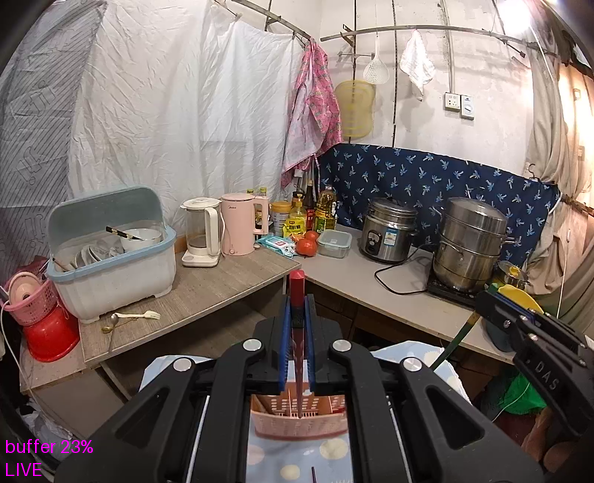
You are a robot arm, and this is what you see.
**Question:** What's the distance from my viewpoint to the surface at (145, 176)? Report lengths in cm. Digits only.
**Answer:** 65.9

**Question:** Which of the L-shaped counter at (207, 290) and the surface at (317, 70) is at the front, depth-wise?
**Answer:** L-shaped counter at (207, 290)

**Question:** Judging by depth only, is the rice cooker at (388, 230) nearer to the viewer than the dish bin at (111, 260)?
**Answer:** no

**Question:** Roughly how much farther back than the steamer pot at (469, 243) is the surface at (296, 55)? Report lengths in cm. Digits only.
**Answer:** 35.0

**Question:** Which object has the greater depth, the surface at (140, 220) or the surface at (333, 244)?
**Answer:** surface at (333, 244)

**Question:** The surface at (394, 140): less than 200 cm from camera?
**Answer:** yes

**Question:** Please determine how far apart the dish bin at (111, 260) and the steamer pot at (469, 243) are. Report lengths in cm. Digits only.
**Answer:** 107.3

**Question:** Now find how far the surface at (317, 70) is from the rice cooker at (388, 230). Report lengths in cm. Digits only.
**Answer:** 105.1

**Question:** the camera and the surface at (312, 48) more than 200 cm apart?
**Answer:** no

